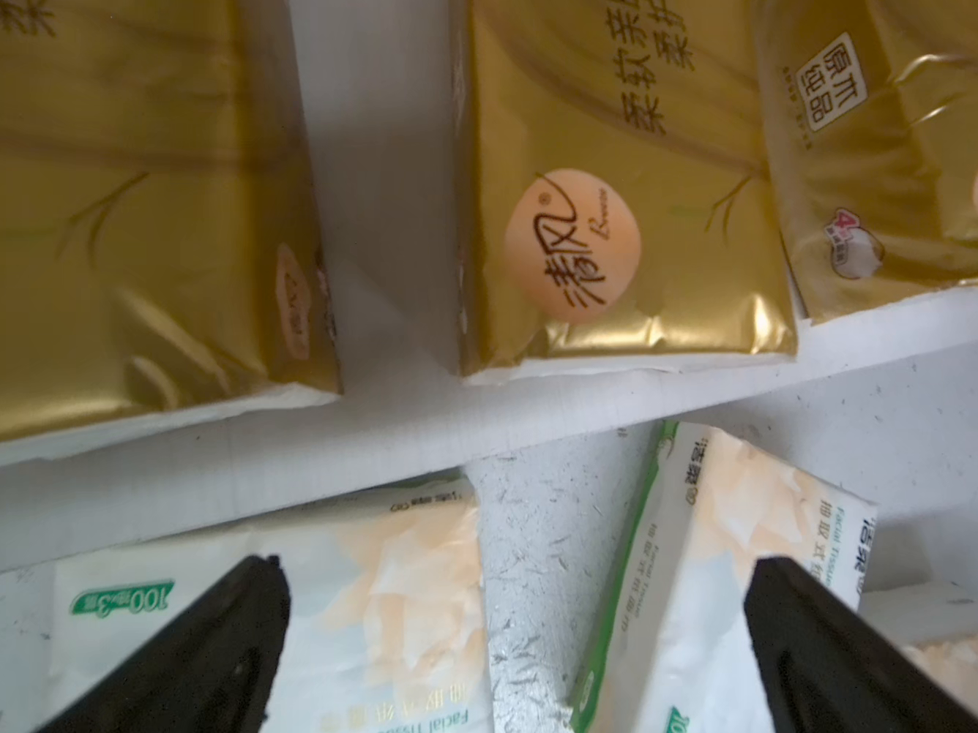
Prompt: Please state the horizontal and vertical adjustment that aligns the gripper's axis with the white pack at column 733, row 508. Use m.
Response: right 0.087 / down 0.071

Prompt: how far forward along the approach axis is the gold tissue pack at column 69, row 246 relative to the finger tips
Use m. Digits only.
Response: 0.017

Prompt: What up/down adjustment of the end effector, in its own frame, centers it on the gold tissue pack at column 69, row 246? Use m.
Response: up 0.059

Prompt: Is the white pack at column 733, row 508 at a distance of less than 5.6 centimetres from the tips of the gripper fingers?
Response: No.

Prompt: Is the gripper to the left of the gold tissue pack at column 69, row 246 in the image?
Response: No.

